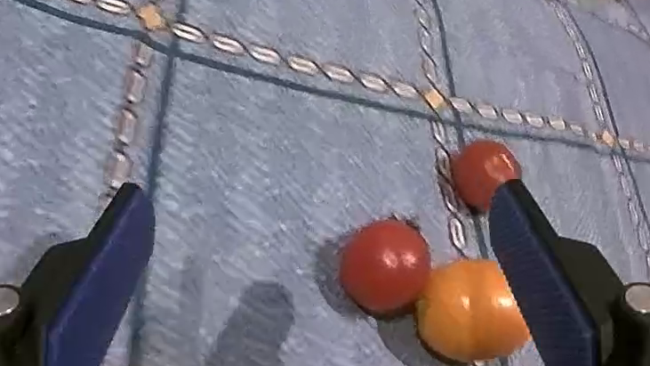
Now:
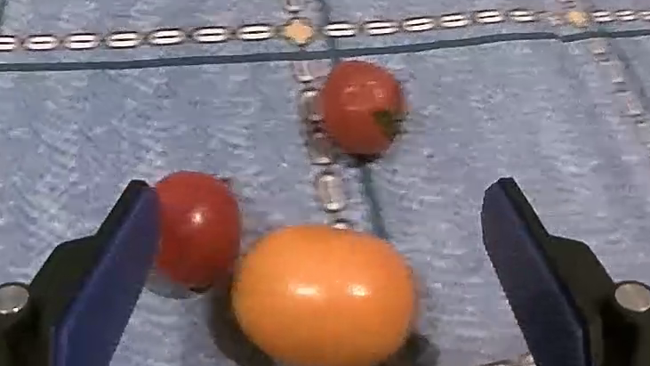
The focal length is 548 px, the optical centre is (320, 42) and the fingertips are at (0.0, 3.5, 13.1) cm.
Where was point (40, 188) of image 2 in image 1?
[237, 185]
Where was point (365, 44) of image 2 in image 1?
[477, 123]
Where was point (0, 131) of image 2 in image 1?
[193, 121]
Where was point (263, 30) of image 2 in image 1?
[411, 90]
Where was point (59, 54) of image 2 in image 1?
[246, 61]
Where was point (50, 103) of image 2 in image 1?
[241, 107]
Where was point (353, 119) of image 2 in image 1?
[489, 183]
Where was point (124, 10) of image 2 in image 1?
[302, 37]
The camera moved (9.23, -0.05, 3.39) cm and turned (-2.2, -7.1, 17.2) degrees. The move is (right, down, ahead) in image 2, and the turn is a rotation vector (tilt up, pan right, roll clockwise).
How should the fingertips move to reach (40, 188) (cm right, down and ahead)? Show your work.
Same point in image 1: (237, 185)
Lens distortion: too large to triangulate
Depth by eye ≈ 14.4 cm
Right of the camera ≈ -8.4 cm
Down from the camera ≈ 4.3 cm
Offset = (right, down, depth) - fingertips = (-8.4, 4.3, 14.4) - (0.0, 3.5, 13.1) = (-8.4, 0.8, 1.3) cm
Between the fingers? no
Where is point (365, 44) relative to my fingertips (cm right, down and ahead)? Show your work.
Same point in image 1: (477, 123)
Lens distortion: small
With the camera's turn undone = (477, 123) rotated by (2.2, 7.1, -17.2) degrees = (567, 43)
Shift in x = 567 - 365 = 202 px
Pixels from centre = 567 - 320 = 247 px
Depth = (focal length × move right - pixels from centre × move ahead) / shift = (548 × 9.23 - 247 × 3.39) / 202 = (5058.04 - 837.33) / 202 = 4220.71 / 202 = 20.9 cm
Right of the camera = (x - centre x) × depth / focal length = (365 - 320) × 20.9 / 548 = 1.7 cm
Down from the camera = (y - centre y) × depth / focal length = (44 - 42) × 20.9 / 548 = 0.1 cm
Offset = (right, down, depth) - fingertips = (1.7, 0.1, 20.9) - (0.0, 3.5, 13.1) = (1.7, -3.4, 7.8) cm
Between the fingers? no
